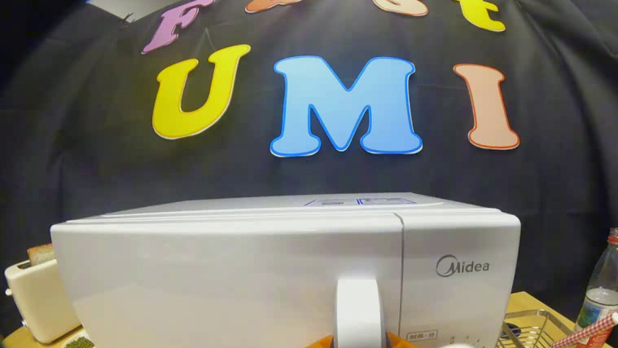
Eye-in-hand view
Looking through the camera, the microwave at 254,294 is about 12.5 cm away.
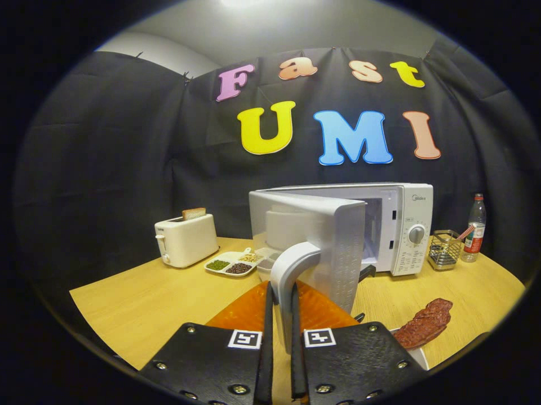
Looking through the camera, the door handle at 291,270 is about 12.4 cm away.
